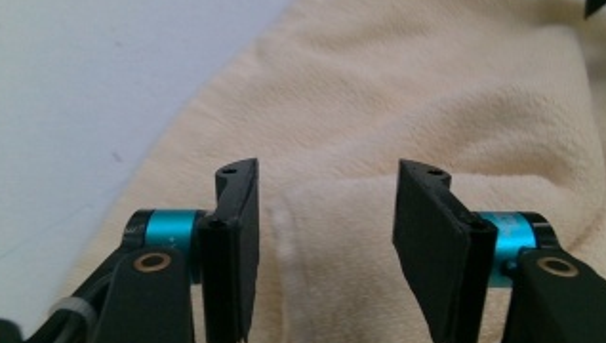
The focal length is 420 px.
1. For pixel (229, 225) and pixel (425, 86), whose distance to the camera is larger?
pixel (425, 86)
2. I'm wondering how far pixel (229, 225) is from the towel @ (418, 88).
18.0cm
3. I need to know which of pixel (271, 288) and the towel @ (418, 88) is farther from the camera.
the towel @ (418, 88)
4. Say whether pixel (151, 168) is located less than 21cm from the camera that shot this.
yes
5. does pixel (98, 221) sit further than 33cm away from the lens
no
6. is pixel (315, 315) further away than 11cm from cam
yes
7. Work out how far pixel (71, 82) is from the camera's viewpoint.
18.0cm
